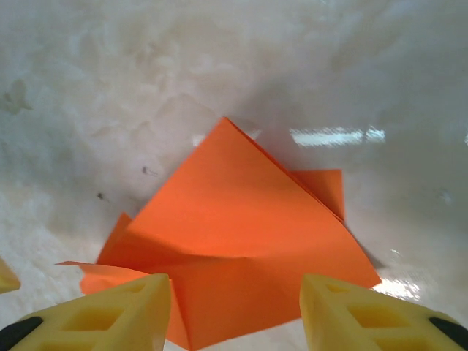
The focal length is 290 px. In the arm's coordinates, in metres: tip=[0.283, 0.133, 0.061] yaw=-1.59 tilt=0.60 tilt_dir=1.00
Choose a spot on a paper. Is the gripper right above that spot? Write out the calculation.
Paper: at (236, 227)
Going straight down, the gripper lands at: (288, 238)
Gap right in the picture ≈ -0.026 m
Gap up in the picture ≈ 0.003 m
Picture right, in the arm's axes = (cos(yaw), sin(yaw)) = (cos(-1.59), sin(-1.59)) = (-0.019, -1.000)
Picture up, in the arm's axes = (-sin(yaw), cos(yaw)) = (1.000, -0.019)
Move = gap right × picture right + gap up × picture up = -0.026 × (-0.019, -1.000) + 0.003 × (1.000, -0.019) = (0.003, 0.026) m
Target = tip + move = (0.283, 0.133) + (0.003, 0.026) = (0.286, 0.159) m
Length of the move = √(0.003² + 0.026²) = 0.026 m
Lined up (within 0.02 m)? 0.026 ≥ 0.02, so no
